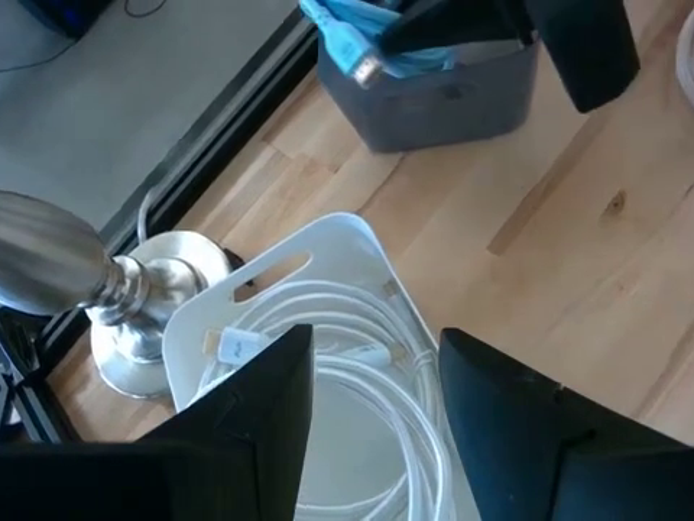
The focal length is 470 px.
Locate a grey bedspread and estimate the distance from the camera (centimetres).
No grey bedspread in this image

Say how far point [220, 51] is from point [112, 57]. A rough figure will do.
About 61 centimetres

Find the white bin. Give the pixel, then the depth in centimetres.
[352, 248], 28 centimetres

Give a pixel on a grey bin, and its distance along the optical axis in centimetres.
[447, 100], 30 centimetres

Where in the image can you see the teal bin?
No teal bin visible

